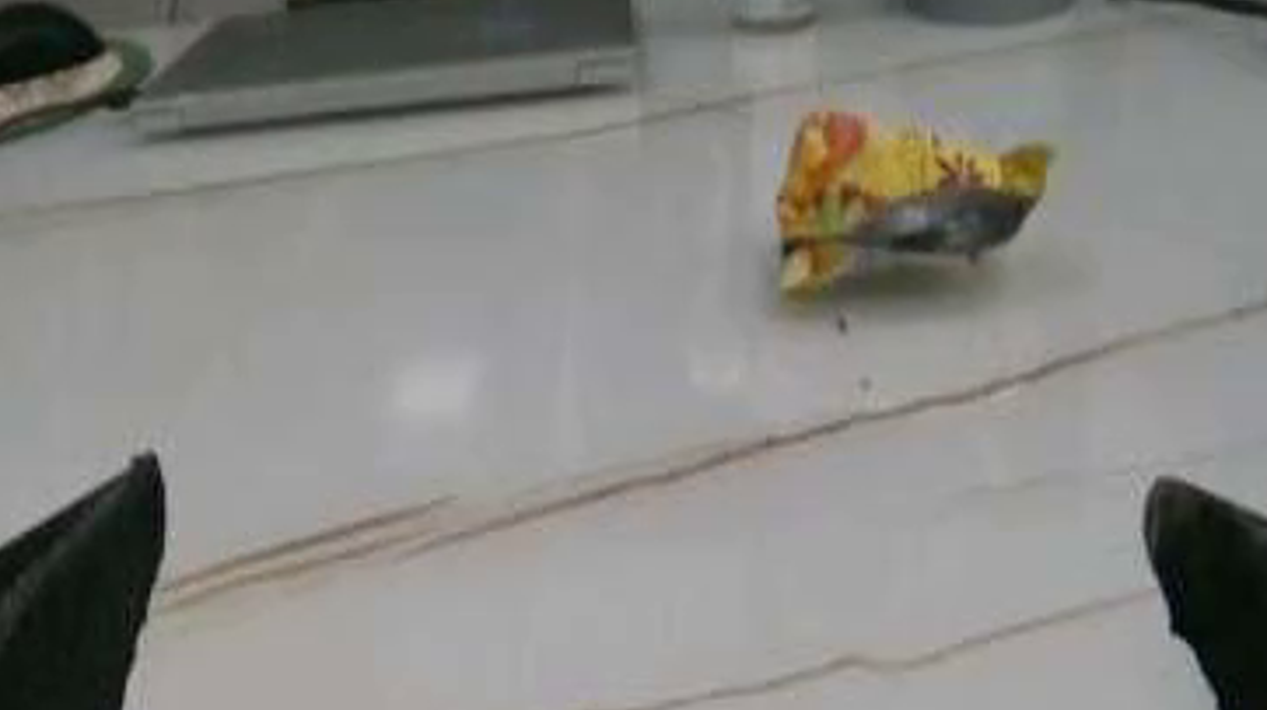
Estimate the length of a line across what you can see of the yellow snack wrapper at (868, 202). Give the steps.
Real size ~ 9.6 cm
Edge pixels: (778, 202), (1034, 202)
Size in pixels = 1034 - 778 = 256 px
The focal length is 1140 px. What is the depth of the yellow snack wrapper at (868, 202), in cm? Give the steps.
Distance from the camera = focal length * real size / size in pixels = 1140 * 9.6 / 256 = 42.8 cm
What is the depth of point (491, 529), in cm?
35.2
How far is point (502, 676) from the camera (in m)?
0.302
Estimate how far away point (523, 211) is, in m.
0.541
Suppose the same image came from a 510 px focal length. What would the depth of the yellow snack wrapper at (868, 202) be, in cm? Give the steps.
Distance from the camera = focal length * real size / size in pixels = 510 * 9.6 / 256 = 19.1 cm
